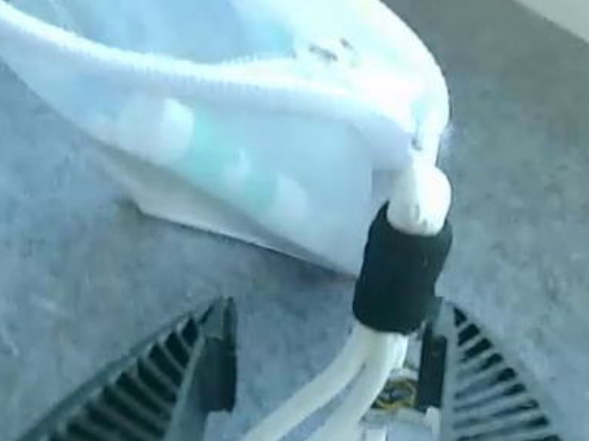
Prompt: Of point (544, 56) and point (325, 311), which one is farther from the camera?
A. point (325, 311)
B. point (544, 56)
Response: B.

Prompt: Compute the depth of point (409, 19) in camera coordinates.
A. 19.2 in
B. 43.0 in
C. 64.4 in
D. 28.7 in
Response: A.

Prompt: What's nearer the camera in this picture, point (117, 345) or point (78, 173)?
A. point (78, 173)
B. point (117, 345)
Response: B.

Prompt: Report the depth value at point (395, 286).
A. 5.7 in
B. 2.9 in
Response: A.

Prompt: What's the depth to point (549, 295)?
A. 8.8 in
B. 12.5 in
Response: B.

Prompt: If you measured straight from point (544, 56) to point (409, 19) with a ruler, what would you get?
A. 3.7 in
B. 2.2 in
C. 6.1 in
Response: A.

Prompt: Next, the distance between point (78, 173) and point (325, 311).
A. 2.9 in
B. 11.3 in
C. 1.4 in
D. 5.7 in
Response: D.

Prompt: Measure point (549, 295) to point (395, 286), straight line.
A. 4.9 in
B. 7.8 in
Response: B.

